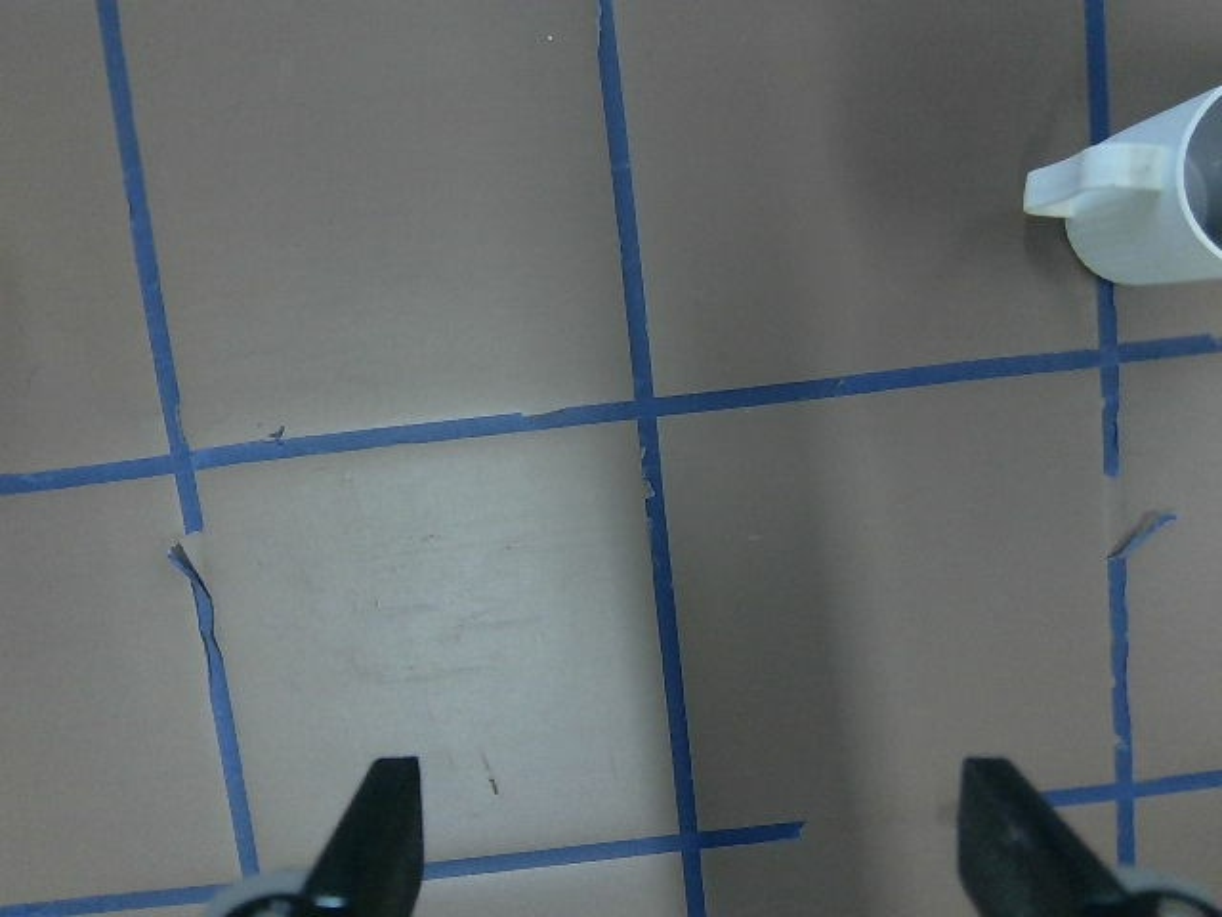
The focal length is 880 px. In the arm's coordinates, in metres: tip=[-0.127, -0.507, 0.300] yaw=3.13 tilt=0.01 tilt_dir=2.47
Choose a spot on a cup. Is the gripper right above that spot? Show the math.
Cup: pixel (1146, 190)
Where the gripper would land: (636, 507)
Offset right in the picture ≈ 0.206 m
Offset up in the picture ≈ 0.144 m
Picture right, in the arm's axes = (cos(yaw), sin(yaw)) = (cos(3.13), sin(3.13)) = (-1.000, 0.012)
Picture up, in the arm's axes = (-sin(yaw), cos(yaw)) = (-0.012, -1.000)
Move = offset right * picture right + offset up * picture up = 0.206 * (-1.000, 0.012) + 0.144 * (-0.012, -1.000) = (-0.208, -0.142) m
New position = tip + move = (-0.127, -0.507) + (-0.208, -0.142) = (-0.335, -0.649) m
Distance to move = sqrt((-0.208)^2 + (-0.142)^2) = 0.252 m
Lined up (within 0.02 m)? 0.252 >= 0.02, so no
